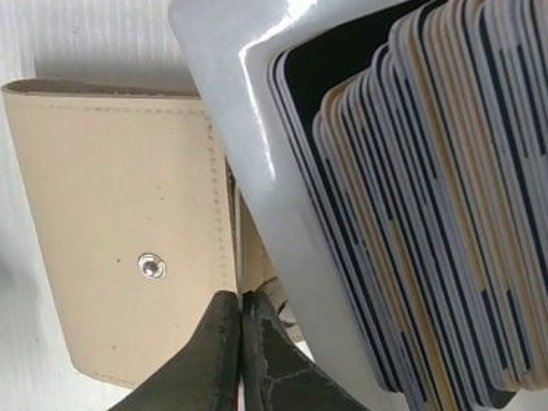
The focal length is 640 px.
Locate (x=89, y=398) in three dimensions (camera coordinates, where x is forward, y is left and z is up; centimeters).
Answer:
(25.9, 7.7, -8.0)

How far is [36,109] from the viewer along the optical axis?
0.175 metres

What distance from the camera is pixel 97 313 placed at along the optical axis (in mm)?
203

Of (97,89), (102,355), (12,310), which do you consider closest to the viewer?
(97,89)

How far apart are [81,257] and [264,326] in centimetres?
9.8

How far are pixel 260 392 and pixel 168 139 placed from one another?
0.093m

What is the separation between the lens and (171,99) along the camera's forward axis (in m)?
0.160

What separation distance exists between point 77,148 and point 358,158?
0.116 meters

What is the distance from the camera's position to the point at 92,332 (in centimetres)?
20.8

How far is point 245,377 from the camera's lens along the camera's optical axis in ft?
0.315

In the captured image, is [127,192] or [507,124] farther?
[127,192]

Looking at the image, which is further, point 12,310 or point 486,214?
point 12,310

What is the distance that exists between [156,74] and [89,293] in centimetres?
7.4

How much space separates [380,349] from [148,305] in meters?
0.115

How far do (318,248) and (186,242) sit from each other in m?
0.094

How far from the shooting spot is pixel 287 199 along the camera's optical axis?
87 millimetres

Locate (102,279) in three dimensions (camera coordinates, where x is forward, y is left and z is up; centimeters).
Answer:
(19.5, 5.3, -2.3)

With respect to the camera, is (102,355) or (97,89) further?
(102,355)

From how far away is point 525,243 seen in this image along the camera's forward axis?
7.8cm

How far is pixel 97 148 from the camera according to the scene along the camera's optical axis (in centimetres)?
17.4

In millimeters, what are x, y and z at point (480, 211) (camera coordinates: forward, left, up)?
(78, -25, -1)

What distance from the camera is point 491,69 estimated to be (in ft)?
0.231

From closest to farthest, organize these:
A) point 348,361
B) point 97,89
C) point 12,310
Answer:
1. point 348,361
2. point 97,89
3. point 12,310
